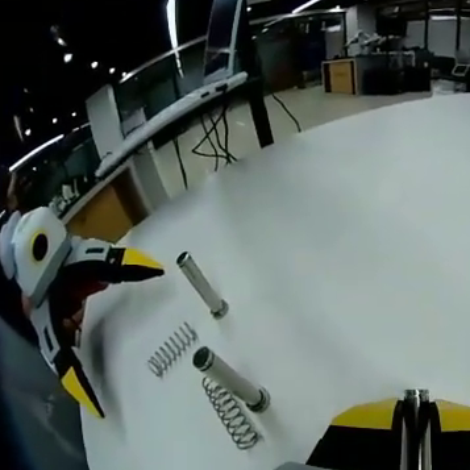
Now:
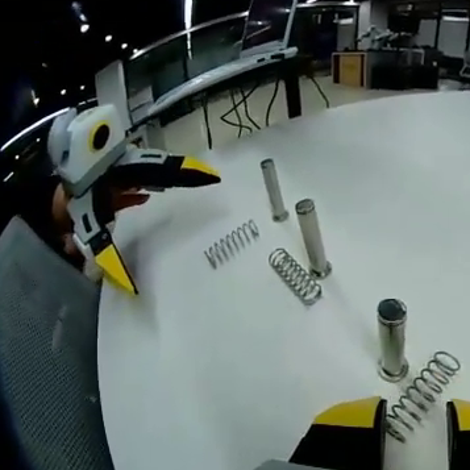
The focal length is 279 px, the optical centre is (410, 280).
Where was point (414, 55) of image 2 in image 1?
[404, 58]
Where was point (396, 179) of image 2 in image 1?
[356, 240]
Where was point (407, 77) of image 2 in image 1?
[399, 80]
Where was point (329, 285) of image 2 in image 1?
[268, 416]
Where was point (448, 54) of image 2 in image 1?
[438, 54]
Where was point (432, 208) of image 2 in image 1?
[397, 287]
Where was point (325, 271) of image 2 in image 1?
[261, 402]
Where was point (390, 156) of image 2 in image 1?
[353, 200]
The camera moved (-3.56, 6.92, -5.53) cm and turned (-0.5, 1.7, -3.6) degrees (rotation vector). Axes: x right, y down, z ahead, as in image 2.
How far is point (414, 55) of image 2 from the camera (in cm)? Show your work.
Match in image 1: (404, 58)
Lens distortion: too large to triangulate
Depth by eye: about 377.6 cm
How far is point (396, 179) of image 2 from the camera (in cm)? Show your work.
Match in image 1: (356, 240)
Lens distortion: too large to triangulate
Depth by eye: about 28.6 cm
